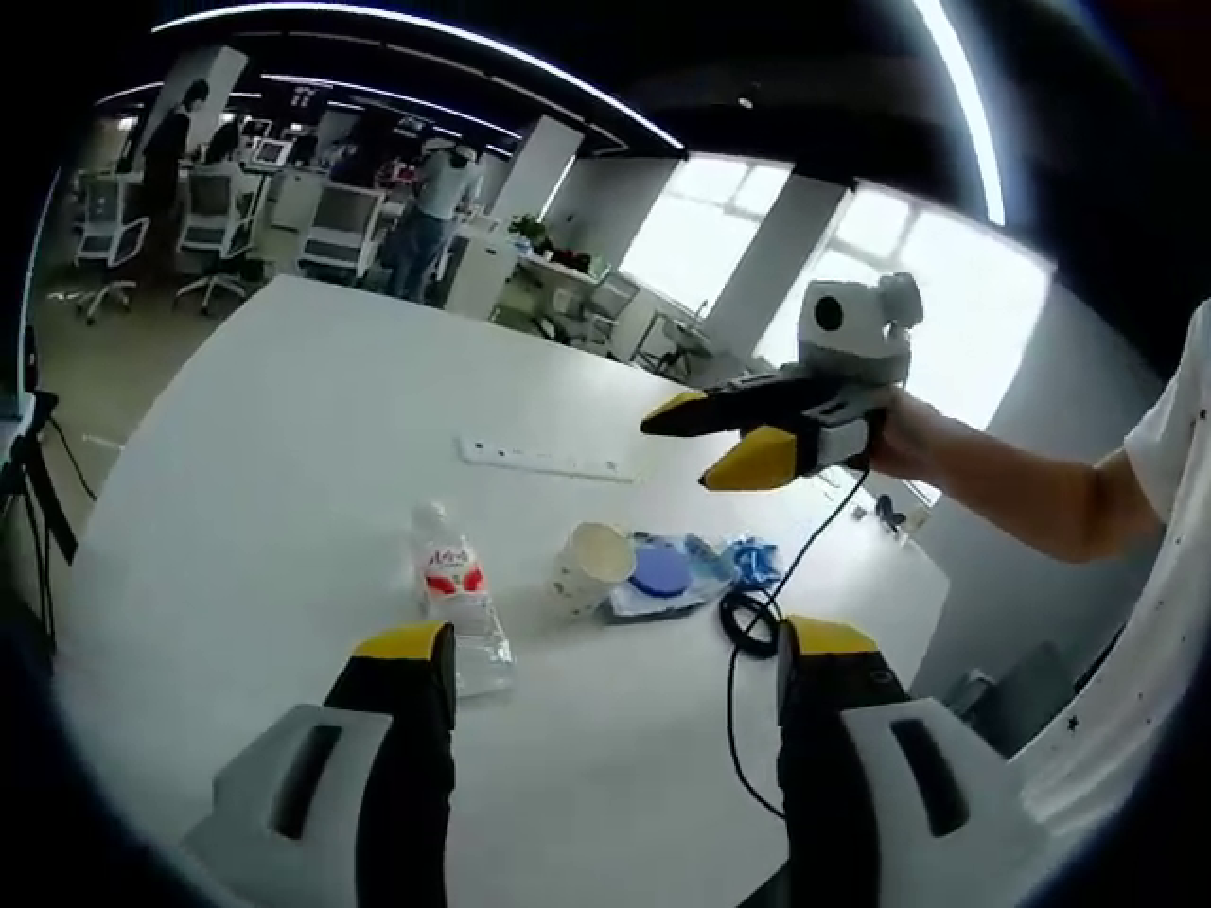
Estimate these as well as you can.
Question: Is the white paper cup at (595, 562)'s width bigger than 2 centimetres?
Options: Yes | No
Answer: Yes

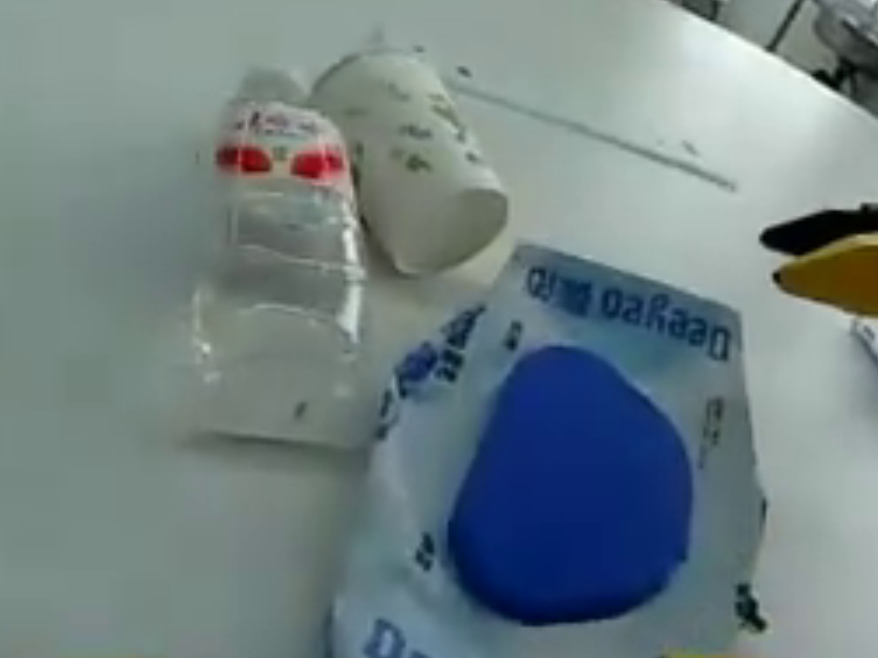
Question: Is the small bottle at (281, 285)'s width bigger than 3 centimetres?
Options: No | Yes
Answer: Yes

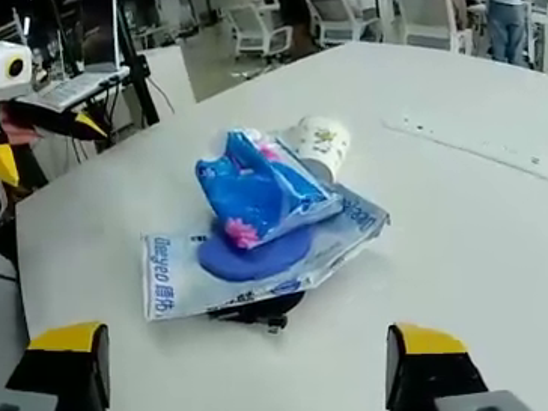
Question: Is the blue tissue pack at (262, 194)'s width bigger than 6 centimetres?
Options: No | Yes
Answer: Yes

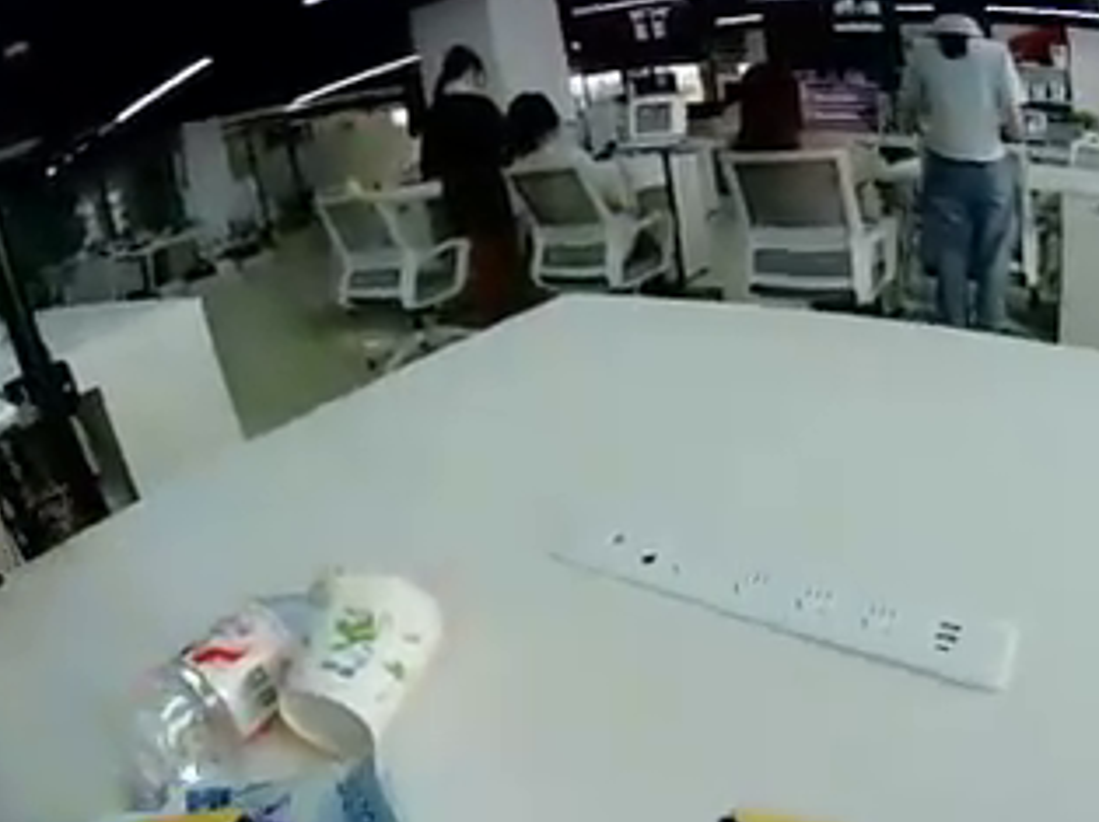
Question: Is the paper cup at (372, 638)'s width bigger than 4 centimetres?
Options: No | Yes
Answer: Yes

